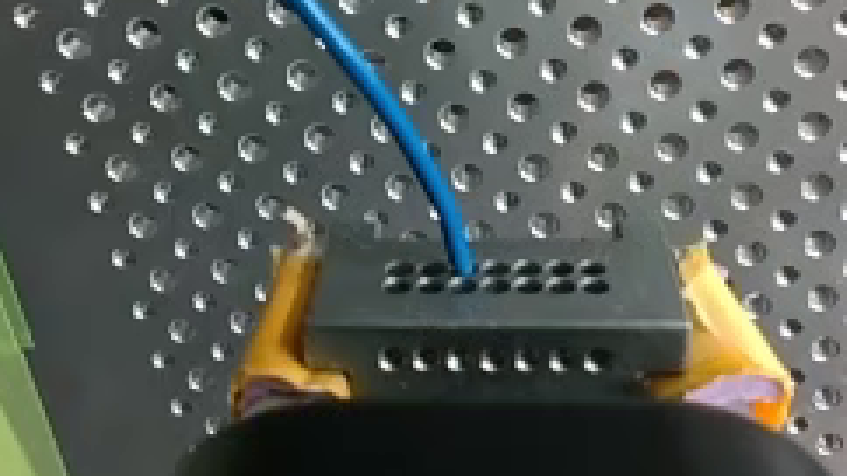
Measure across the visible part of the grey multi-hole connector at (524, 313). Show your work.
Actual size ≈ 4.0 cm
Edge pixels: (313, 313), (684, 313)
Size in the image = 684 - 313 = 371 px
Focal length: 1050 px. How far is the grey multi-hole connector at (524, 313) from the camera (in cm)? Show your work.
Depth = focal length · actual size / size in the image = 1050 · 4.0 / 371 = 11.3 cm
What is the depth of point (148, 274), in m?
0.328
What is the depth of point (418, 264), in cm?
12.1
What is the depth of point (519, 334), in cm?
11.0
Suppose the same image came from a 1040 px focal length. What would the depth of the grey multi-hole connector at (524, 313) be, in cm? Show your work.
Depth = focal length · actual size / size in the image = 1040 · 4.0 / 371 = 11.2 cm
